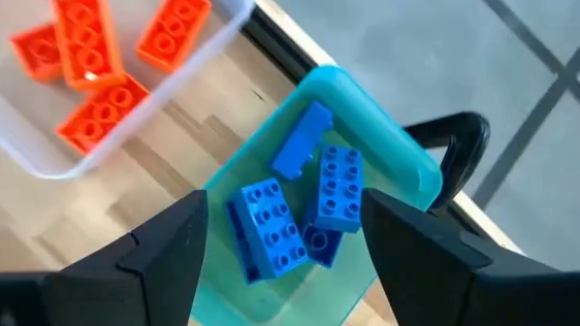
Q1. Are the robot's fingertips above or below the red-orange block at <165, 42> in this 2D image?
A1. below

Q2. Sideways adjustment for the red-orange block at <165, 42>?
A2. left 82 millimeters

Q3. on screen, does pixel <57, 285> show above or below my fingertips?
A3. below

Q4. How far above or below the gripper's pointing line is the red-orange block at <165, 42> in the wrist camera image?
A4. up 39 millimeters

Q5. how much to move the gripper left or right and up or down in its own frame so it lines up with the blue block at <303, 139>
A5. right 26 millimeters, down 32 millimeters

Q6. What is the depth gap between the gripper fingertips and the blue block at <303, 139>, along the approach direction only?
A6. 148 millimeters

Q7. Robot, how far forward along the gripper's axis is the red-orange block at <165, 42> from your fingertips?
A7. 178 millimeters

